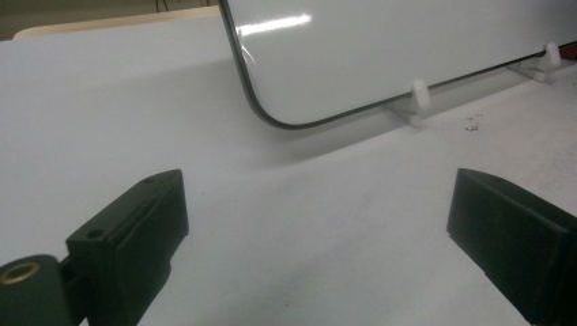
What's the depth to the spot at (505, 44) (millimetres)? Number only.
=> 256
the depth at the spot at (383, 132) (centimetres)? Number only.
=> 23.2
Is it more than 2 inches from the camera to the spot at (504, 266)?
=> Yep
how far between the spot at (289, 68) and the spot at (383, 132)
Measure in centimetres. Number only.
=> 9.4
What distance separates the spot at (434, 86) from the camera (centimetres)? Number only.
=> 23.0
